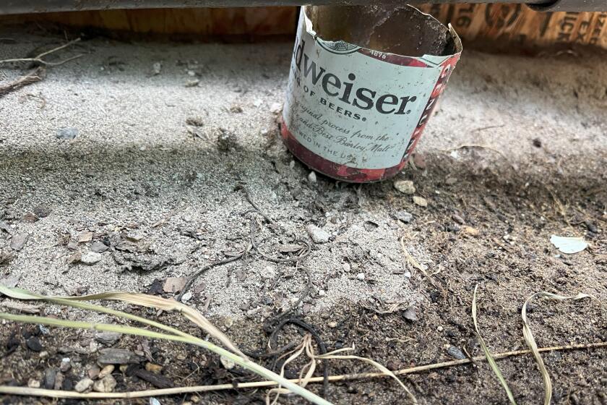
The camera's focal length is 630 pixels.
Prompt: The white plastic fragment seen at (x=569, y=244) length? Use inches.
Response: 0.7 inches

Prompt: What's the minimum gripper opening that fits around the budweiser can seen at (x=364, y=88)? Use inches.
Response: 2.8 inches

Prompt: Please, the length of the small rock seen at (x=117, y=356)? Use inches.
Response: 0.6 inches

